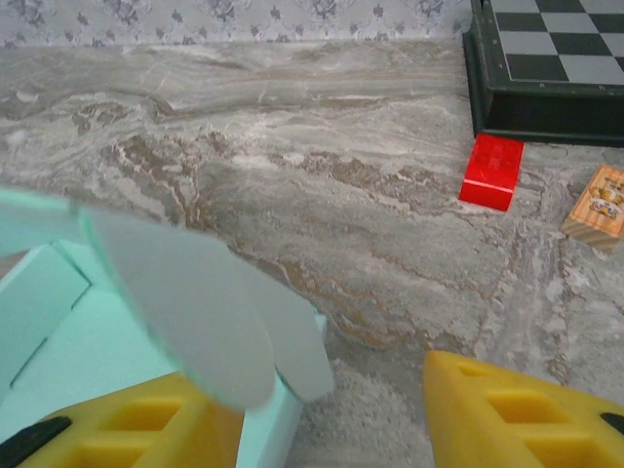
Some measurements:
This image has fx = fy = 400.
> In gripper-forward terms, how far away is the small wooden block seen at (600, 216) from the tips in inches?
5.7 inches
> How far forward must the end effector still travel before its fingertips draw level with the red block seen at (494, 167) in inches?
7.2 inches
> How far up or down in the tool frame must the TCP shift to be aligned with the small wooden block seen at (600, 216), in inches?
Down: 1.0 inches
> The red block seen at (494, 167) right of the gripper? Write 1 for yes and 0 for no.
1
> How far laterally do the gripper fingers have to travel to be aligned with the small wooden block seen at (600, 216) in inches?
Right: 6.3 inches
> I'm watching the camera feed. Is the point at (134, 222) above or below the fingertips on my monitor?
Above
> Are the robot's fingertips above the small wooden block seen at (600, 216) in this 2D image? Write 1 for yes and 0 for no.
0
